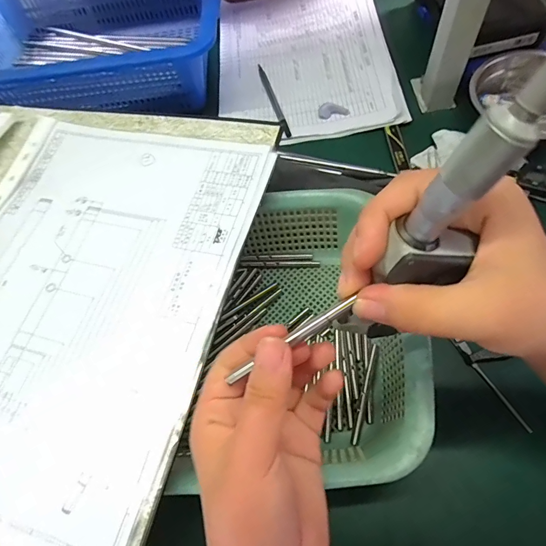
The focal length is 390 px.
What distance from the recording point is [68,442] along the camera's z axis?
0.791ft

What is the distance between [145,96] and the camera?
18.09 inches

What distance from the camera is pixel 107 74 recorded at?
43.4cm

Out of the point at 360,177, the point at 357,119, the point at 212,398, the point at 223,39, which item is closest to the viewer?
the point at 212,398

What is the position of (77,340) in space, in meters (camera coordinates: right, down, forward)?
(-0.134, 0.046, 0.268)

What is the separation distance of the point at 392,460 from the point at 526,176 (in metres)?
0.319

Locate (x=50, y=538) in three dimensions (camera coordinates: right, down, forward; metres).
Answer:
(-0.123, 0.147, 0.216)

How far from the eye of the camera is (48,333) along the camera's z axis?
0.900 ft

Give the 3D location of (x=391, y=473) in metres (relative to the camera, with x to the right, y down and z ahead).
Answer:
(0.071, 0.120, 0.234)

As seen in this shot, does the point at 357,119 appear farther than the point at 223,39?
No

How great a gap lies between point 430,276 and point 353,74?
1.349ft

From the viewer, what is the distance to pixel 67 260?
29.9 cm

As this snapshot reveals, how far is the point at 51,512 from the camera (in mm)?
222

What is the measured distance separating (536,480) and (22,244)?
432mm

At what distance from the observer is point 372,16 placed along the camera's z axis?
1.704ft

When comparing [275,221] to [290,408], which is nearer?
[290,408]

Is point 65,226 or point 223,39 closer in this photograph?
point 65,226

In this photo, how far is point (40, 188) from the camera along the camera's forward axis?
1.098 feet

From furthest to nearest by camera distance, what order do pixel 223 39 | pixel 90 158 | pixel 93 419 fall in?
1. pixel 223 39
2. pixel 90 158
3. pixel 93 419

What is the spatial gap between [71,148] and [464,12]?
379mm

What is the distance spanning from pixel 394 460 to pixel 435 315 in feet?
0.415

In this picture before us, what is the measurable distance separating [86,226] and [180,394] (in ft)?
0.525

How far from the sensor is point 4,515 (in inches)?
8.84
